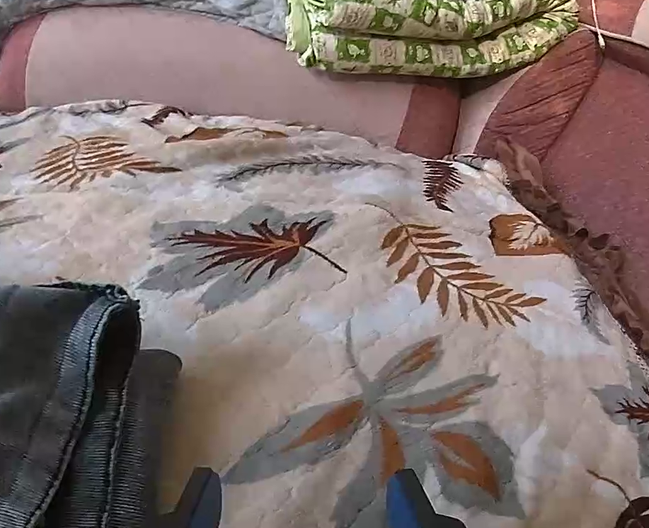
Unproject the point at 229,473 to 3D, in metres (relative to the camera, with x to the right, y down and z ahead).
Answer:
(-0.041, 0.089, 0.168)

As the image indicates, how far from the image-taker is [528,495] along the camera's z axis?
7.39 inches

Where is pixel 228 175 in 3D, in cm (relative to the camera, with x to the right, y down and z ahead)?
(-9.4, -9.1, 42.6)

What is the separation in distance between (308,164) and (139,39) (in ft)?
1.214

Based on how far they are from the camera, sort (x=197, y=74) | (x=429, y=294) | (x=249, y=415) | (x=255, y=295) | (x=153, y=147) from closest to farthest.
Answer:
(x=249, y=415)
(x=255, y=295)
(x=429, y=294)
(x=153, y=147)
(x=197, y=74)

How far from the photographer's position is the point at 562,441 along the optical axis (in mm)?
230

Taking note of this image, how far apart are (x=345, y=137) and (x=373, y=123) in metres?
0.071

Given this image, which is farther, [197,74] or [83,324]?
[197,74]

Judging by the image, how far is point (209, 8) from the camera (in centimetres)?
57.6

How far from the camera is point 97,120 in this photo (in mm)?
518

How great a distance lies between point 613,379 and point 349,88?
0.529m

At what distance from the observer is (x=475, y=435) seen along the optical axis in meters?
0.217

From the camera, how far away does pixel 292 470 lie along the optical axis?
0.577ft

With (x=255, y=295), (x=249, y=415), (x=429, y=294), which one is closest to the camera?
(x=249, y=415)

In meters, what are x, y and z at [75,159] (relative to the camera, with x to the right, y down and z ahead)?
(-0.258, -0.125, 0.402)

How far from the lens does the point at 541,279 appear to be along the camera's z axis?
41.5cm

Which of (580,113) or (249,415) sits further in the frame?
(580,113)

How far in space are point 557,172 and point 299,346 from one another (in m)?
0.625

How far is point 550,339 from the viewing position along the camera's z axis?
12.90 inches

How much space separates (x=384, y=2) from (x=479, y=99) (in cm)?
26.7

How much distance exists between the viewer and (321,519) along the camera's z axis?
15.9 cm

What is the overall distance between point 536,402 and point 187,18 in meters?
0.679

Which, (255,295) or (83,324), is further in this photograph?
(255,295)
